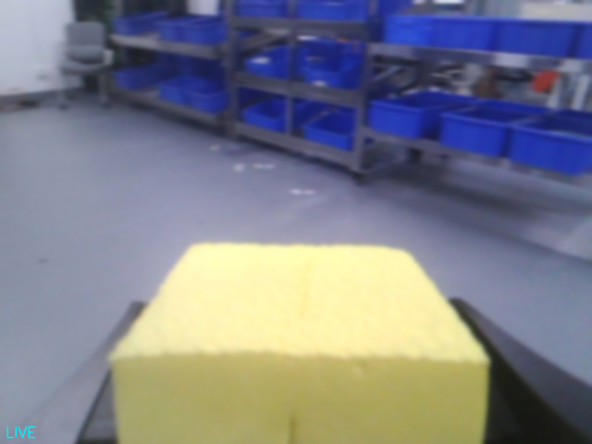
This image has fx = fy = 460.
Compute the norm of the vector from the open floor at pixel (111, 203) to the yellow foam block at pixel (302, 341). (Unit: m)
Roughly 2.69 m

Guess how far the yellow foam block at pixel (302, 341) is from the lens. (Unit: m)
Roughly 0.08 m

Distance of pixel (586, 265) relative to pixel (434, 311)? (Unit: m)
Roughly 2.26 m

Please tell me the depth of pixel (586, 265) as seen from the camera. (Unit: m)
Roughly 1.97 m

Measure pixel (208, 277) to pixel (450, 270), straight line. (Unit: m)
Roughly 1.98 m

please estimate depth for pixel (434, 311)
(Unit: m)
Roughly 0.09 m

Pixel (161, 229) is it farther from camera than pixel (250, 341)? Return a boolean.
True

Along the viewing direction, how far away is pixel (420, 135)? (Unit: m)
Roughly 2.48 m

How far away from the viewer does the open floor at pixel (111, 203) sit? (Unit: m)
Roughly 2.57 m

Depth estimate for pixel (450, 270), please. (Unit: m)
Roughly 1.93 m

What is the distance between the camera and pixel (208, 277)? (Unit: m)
Roughly 0.10 m

